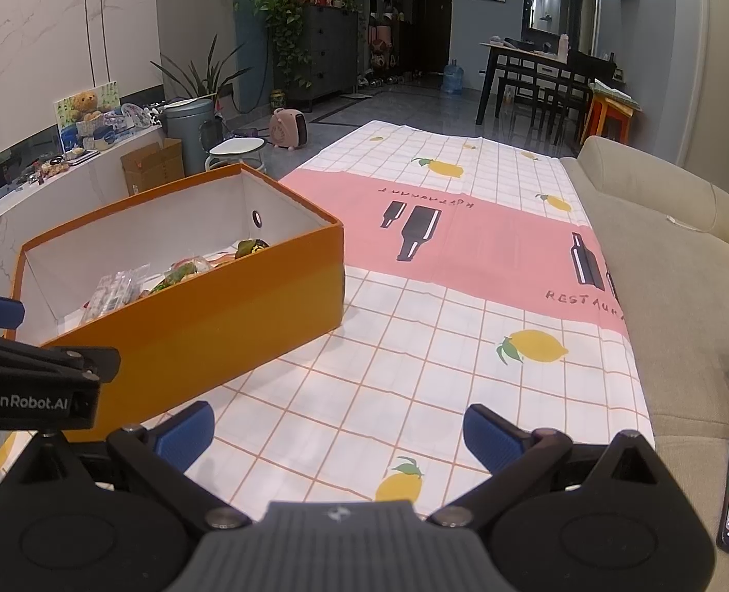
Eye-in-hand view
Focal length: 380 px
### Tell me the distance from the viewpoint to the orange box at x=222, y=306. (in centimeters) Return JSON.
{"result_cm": 27.0}

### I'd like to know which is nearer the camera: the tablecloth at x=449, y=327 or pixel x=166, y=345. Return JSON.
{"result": "pixel x=166, y=345"}

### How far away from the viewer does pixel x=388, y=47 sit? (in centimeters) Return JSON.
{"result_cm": 463.5}

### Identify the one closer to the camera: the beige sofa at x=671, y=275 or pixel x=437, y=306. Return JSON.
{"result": "pixel x=437, y=306"}

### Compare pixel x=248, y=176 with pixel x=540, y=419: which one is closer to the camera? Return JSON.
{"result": "pixel x=540, y=419"}

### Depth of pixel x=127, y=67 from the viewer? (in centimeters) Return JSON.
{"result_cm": 147.1}

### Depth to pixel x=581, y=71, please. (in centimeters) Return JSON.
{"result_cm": 238.1}

